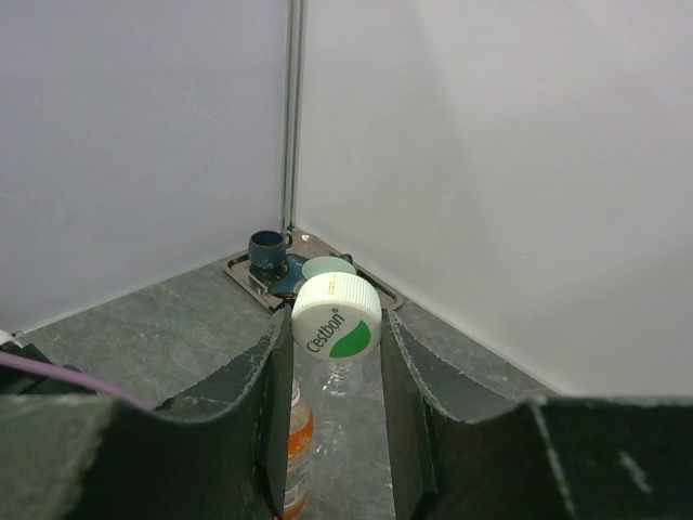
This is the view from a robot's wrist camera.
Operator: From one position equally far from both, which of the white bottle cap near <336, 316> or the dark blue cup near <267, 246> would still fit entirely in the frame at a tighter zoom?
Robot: the white bottle cap
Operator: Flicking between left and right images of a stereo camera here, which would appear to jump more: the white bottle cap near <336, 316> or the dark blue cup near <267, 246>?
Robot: the white bottle cap
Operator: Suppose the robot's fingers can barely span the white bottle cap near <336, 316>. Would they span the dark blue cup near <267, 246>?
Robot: no
